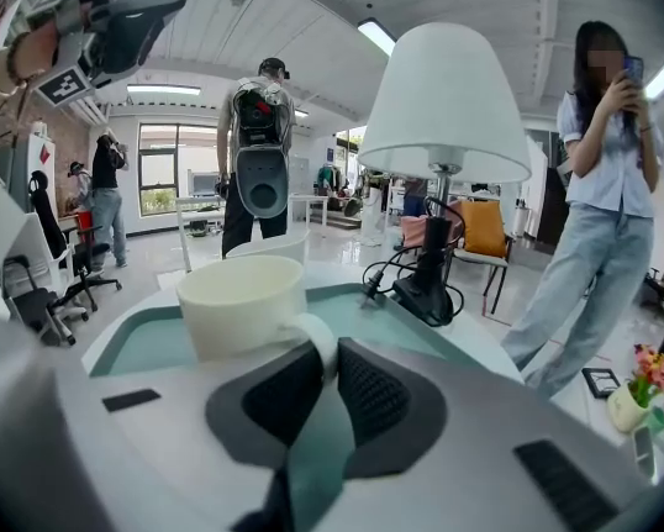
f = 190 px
point 336,235 depth estimate:
3.76 m
sensor-to-point 409,204 distance:
2.48 m
point 298,154 camera distance:
4.68 m
camera-nearest of point 189,121 and point 405,209:
Point 405,209
3D distance between point 405,209 and point 282,209:
2.07 m
